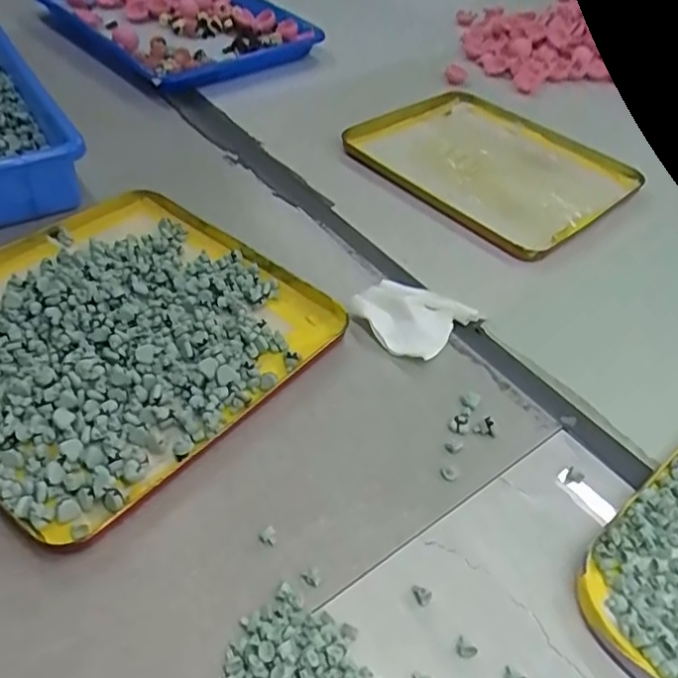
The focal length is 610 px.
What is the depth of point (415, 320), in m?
0.441
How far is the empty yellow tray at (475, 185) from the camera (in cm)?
60.7
